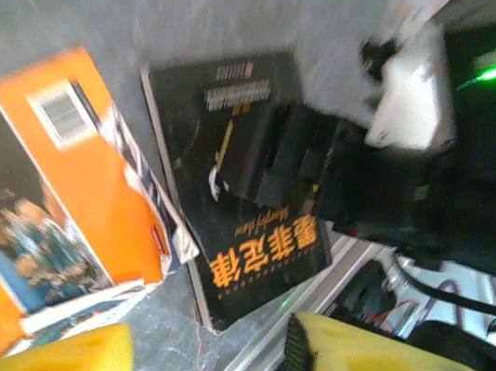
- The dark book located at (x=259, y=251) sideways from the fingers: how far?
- Right by 0.043 m.
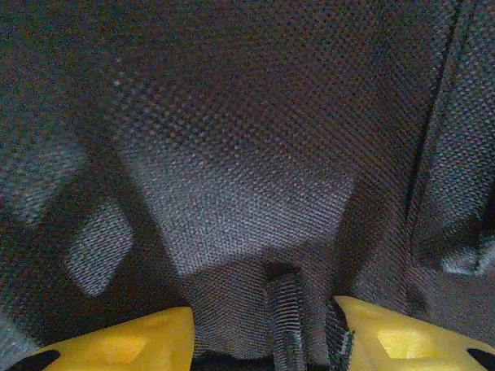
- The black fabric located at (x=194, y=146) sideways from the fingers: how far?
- Left by 0.015 m.
